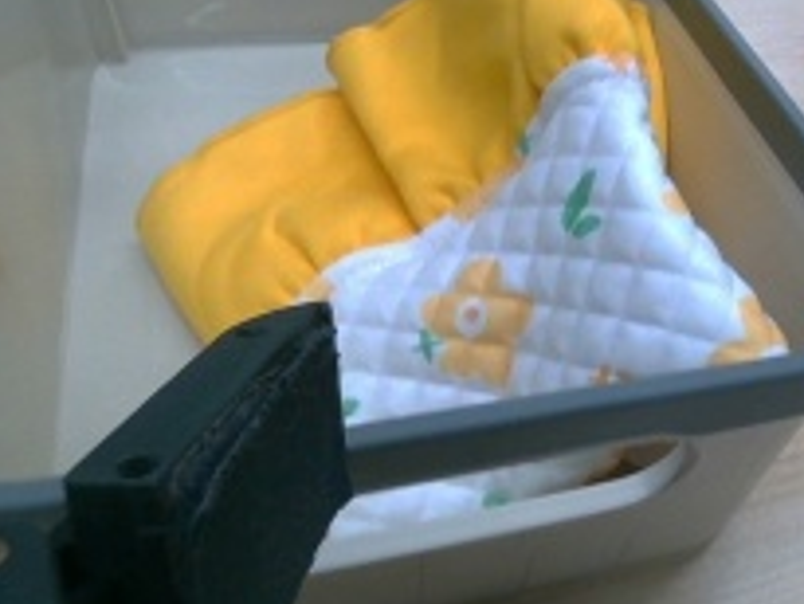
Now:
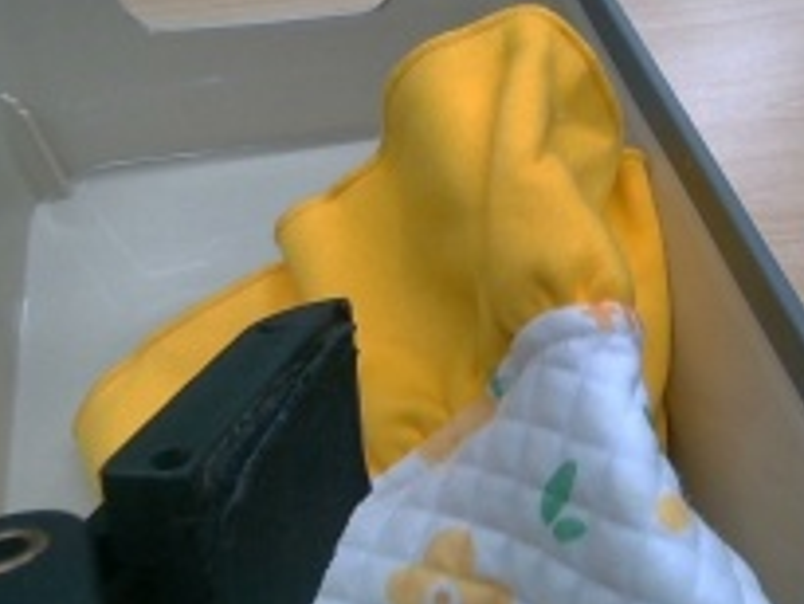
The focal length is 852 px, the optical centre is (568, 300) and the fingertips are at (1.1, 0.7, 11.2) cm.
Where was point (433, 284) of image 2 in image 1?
[467, 86]
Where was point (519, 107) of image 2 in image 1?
out of view
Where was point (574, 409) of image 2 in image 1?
[594, 133]
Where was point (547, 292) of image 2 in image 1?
[572, 47]
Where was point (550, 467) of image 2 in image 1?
[572, 182]
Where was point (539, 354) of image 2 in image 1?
[564, 100]
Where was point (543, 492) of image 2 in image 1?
[564, 205]
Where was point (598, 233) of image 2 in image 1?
[616, 9]
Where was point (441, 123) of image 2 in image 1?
out of view
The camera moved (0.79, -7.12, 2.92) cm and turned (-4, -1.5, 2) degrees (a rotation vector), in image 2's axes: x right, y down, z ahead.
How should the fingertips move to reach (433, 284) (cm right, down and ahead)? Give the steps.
Same point in image 1: (467, 86)
Lens distortion: small
Without the rotation = (467, 86) rotated by (4, 1.5, -2) degrees = (479, 26)
Disparity in y = 26 - 284 = -258 px
Pixels from centre = 26 - 300 = -274 px
Depth = (focal length * move down - pixels from centre * move ahead) / disparity = (852 * (-7.12) - (-274) * 2.92) / (-258) = (-6066.24 - (-800.08)) / (-258) = -5266.16 / (-258) = 20.4 cm
Right of the camera = (x - centre x) * depth / focal length = (433 - 568) * 20.4 / 852 = -3.2 cm
Down from the camera = (y - centre y) * depth / focal length = (284 - 300) * 20.4 / 852 = -0.4 cm
From the fingertips = (right, down, depth) - fingertips = (-3.2, -0.4, 20.4) - (1.1, 0.7, 11.2) = (-4.3, -1.1, 9.2) cm
Between the fingers? no
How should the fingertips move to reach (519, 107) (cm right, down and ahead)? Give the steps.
Same point in image 1: out of view, so can't triangulate
Depth by eye: about 18.0 cm
Right of the camera = (x - centre x) * depth / focal length = (519 - 568) * 18.0 / 852 = -1.0 cm
Down from the camera = (y - centre y) * depth / focal length = (107 - 300) * 18.0 / 852 = -4.1 cm
From the fingertips = (right, down, depth) - fingertips = (-1.0, -4.1, 18.0) - (1.1, 0.7, 11.2) = (-2.1, -4.8, 6.8) cm
Between the fingers? no
